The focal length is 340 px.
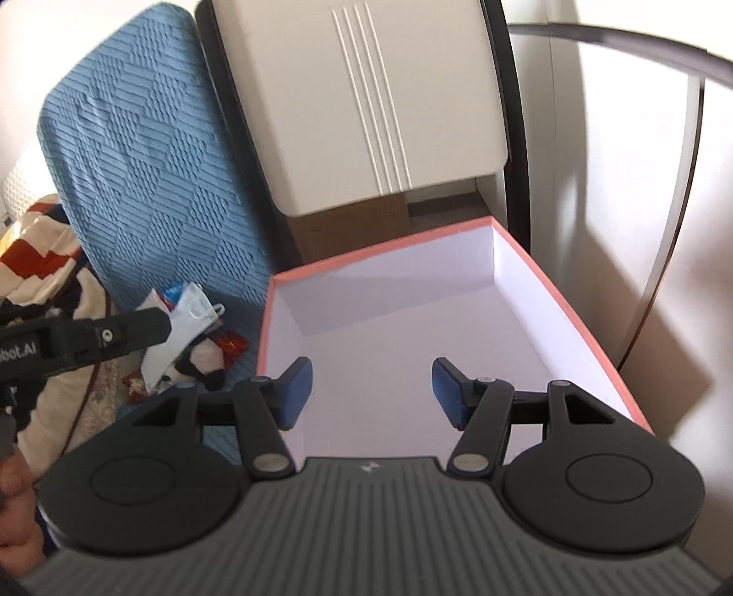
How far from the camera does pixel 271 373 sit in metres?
0.33

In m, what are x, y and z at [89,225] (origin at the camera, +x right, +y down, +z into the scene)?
(-0.469, -0.092, 0.410)

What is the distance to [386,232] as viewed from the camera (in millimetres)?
962

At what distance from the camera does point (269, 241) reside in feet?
1.38

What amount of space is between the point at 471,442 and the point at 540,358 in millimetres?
361

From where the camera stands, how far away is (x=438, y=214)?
1.22m

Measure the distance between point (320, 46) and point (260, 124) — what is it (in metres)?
0.11

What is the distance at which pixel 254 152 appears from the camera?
36.4 cm

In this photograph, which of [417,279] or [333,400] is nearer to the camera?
[333,400]

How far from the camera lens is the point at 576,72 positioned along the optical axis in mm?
349

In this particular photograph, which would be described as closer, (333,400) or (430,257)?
(333,400)

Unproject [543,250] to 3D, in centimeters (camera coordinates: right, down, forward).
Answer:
(37.8, -6.7, 68.6)

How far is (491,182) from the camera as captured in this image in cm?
108.6

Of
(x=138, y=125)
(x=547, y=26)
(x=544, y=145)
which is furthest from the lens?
(x=544, y=145)

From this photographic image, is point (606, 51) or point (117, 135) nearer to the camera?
point (606, 51)

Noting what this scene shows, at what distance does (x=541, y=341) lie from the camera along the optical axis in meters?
0.36

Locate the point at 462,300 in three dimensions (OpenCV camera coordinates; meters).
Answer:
(0.128, 0.028, 0.479)

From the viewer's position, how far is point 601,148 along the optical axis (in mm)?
347

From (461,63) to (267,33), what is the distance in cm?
22.1

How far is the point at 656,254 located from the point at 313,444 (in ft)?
1.43

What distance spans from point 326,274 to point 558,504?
0.41 metres

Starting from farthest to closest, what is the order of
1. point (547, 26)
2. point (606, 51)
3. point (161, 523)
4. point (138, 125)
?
point (547, 26), point (138, 125), point (606, 51), point (161, 523)

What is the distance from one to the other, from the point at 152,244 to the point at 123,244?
68mm
